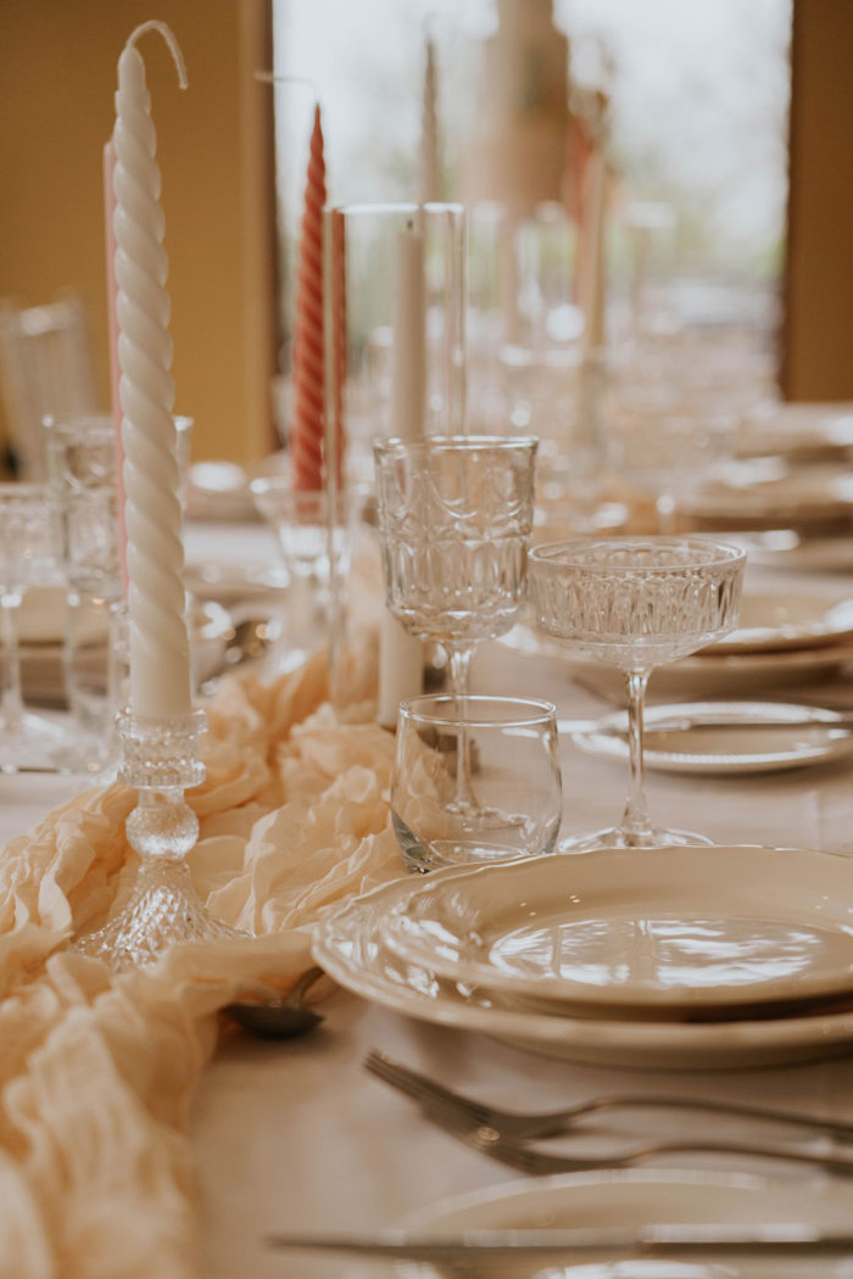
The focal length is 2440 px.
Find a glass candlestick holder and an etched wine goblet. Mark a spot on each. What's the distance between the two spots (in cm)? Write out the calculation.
Glass candlestick holder: pixel (159, 844), depth: about 97.4 cm
Etched wine goblet: pixel (458, 554), depth: about 113.1 cm
Gap in the image plane: about 17.1 cm
Depth gap = 113.1 - 97.4 = 15.7 cm
Distance = sqrt(gap in the image plane^2 + depth gap^2) = sqrt(17.1^2 + 15.7^2) = 23.2 cm
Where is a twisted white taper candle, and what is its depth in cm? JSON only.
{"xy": [149, 401], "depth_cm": 92.5}
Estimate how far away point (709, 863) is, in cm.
99.2
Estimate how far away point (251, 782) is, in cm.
116.9
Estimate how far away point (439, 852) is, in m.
1.027
